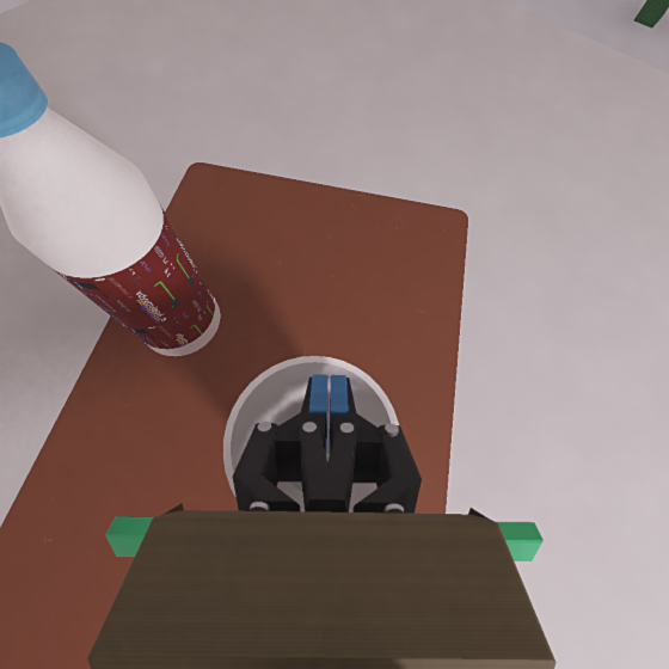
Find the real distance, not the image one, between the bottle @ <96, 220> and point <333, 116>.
~31.0 cm.
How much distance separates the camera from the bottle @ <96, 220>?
~14.5 cm.
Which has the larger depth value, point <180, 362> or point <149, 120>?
Point <149, 120>.
